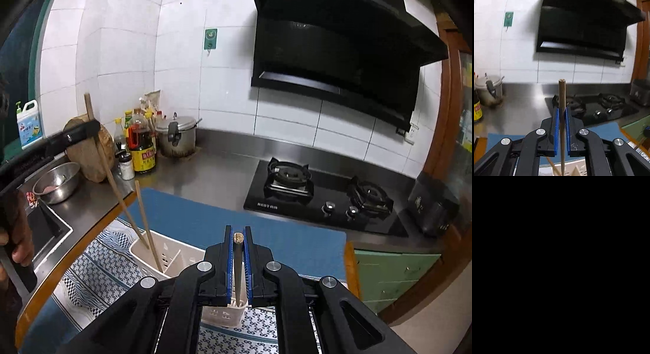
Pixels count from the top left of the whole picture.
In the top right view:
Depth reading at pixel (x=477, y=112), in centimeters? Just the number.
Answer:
51.4
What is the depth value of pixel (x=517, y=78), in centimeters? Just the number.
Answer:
90.7
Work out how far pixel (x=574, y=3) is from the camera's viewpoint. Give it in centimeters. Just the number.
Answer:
67.9
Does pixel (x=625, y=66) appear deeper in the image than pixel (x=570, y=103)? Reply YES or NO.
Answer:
YES
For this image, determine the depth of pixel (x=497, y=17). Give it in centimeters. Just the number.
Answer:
68.2
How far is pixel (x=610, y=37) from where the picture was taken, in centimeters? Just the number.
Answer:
93.4
